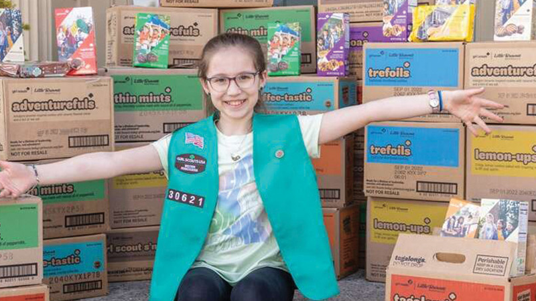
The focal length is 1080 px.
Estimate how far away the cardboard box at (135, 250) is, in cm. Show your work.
Edges: (133, 227), (133, 281)
Actual size ≈ 20.3 cm
Size in pixels = 281 - 227 = 54 px
Depth = focal length · actual size / size in pixels = 1080 · 20.3 / 54 = 406.0 cm
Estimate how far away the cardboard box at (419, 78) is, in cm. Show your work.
Edges: (361, 82), (462, 82)
Actual size ≈ 34.2 cm
Size in pixels = 462 - 361 = 101 px
Depth = focal length · actual size / size in pixels = 1080 · 34.2 / 101 = 365.7 cm
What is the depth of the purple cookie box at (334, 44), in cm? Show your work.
Edges: (333, 12), (332, 76)
Actual size ≈ 23.9 cm
Size in pixels = √((333 - 332)² + (76 - 12)²) = 64 px
Depth = focal length · actual size / size in pixels = 1080 · 23.9 / 64 = 403.3 cm
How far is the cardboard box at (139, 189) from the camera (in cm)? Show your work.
Edges: (137, 142), (137, 227)
Actual size ≈ 31.7 cm
Size in pixels = 227 - 142 = 85 px
Depth = focal length · actual size / size in pixels = 1080 · 31.7 / 85 = 402.8 cm
